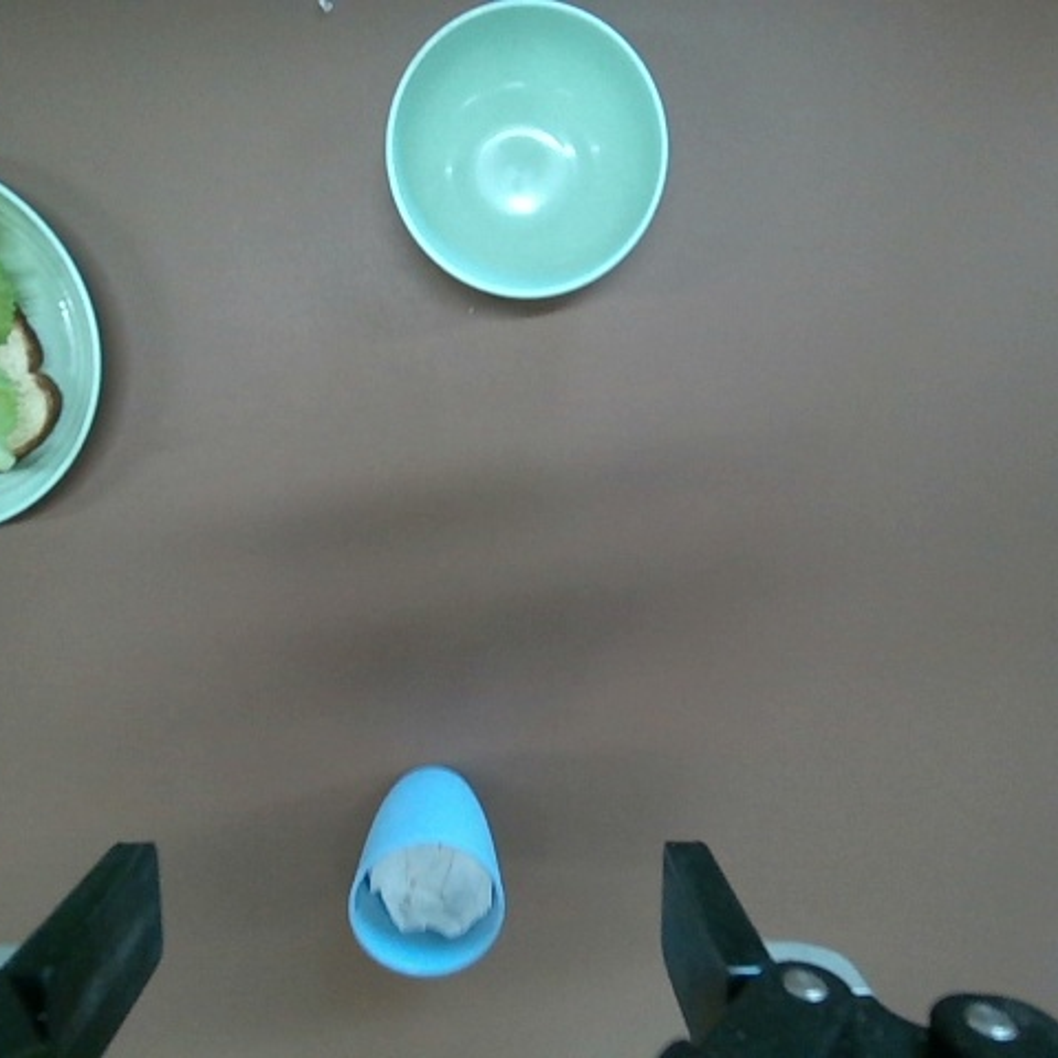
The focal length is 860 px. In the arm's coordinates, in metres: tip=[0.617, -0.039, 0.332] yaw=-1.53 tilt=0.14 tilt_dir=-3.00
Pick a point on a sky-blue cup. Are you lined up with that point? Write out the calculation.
Sky-blue cup: at (426, 871)
Where the gripper would land: (440, 514)
Error right in the image ≈ -0.011 m
Error up in the image ≈ -0.181 m
Image right, in the arm's axes = (cos(yaw), sin(yaw)) = (cos(-1.53), sin(-1.53)) = (0.041, -0.999)
Image up, in the arm's axes = (-sin(yaw), cos(yaw)) = (0.999, 0.041)
Move = error right × image right + error up × image up = -0.011 × (0.041, -0.999) + (-0.181) × (0.999, 0.041) = (-0.181, 0.004) m
Goal = tip + move = (0.617, -0.039) + (-0.181, 0.004) = (0.436, -0.035) m
Distance to move = √((-0.181)² + 0.004²) = 0.181 m
Lined up (within 0.02 m)? 0.181 ≥ 0.02, so no
